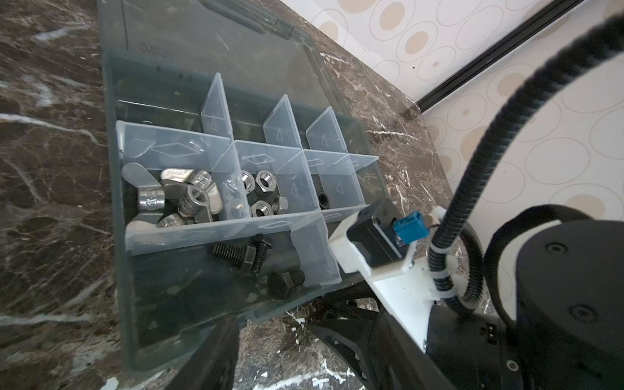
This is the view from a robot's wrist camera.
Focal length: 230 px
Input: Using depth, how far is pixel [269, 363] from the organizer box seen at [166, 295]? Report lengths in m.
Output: 0.100
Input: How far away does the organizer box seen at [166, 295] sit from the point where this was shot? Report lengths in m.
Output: 0.167
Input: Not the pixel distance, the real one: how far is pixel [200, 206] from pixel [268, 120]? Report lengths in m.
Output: 0.137
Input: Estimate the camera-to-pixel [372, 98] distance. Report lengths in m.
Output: 0.545
